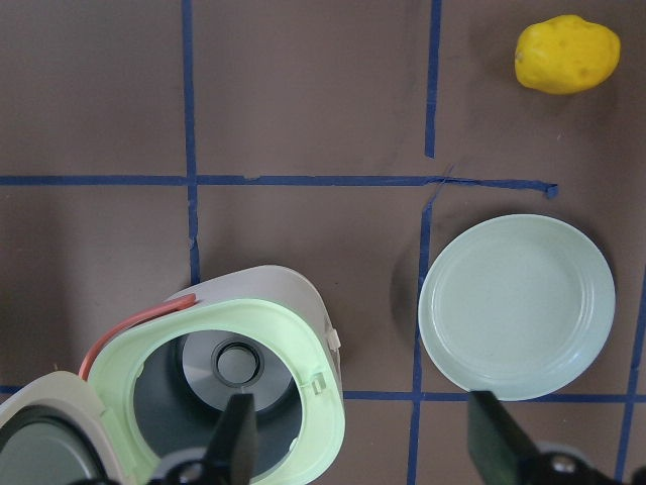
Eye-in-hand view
- What is the distance between the camera and the spot at (453, 449) in centimeters? Answer in JSON.
- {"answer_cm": 53.5}
- Estimate how far from the lens the spot at (451, 133) is. [centimeters] Answer in JSON.
- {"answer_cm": 47.1}
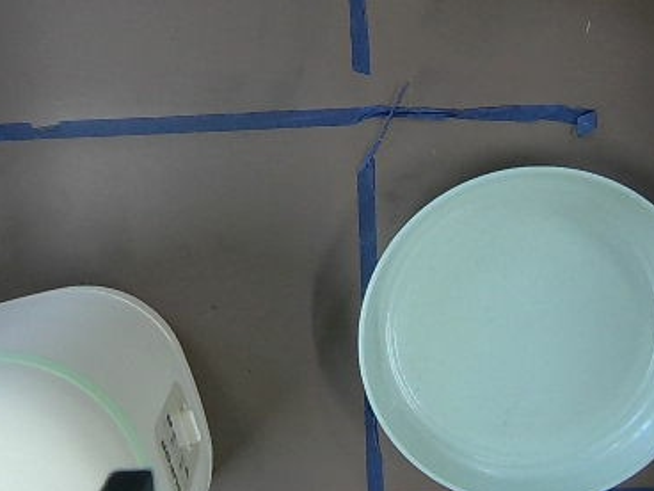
- What is the distance between the camera and the spot at (420, 160) in centimeters? Answer in JSON.
- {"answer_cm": 47.3}
- Estimate how far from the lens the spot at (390, 226) is. [centimeters] Answer in JSON.
- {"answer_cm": 48.2}
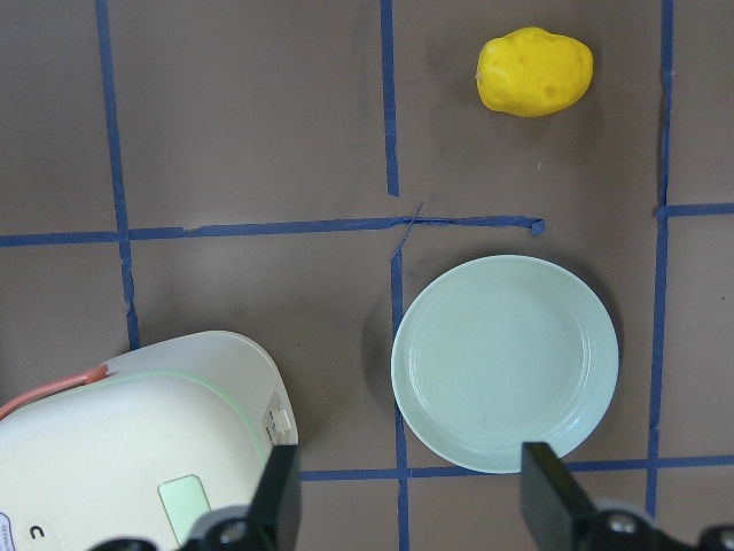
- What is the distance between the camera and the spot at (593, 229) in centimeters? Answer in JSON.
- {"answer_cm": 47.4}
- Estimate how far from the lens the spot at (351, 18) is. [centimeters] Answer in JSON.
- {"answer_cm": 44.9}
